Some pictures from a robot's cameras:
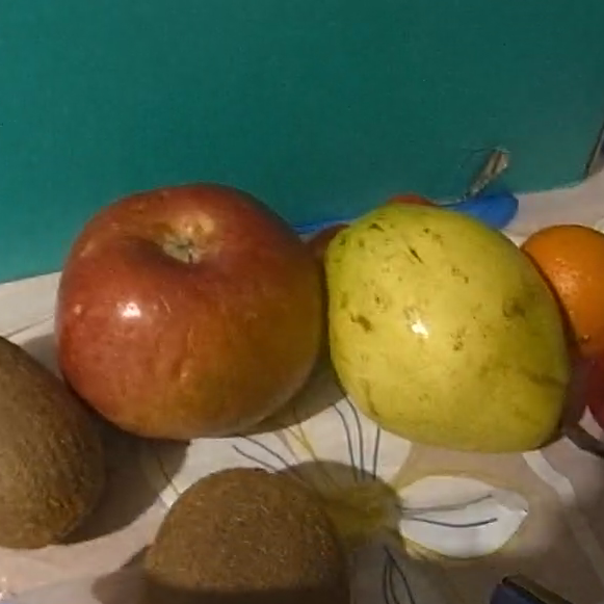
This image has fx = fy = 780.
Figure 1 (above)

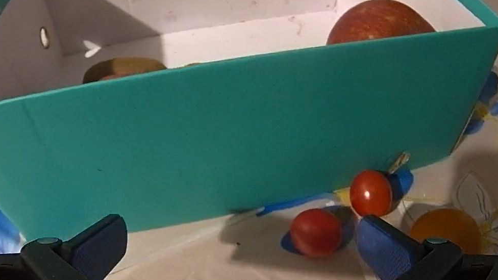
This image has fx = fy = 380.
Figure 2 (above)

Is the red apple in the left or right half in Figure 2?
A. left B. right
B. right
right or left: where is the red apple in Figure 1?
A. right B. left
B. left
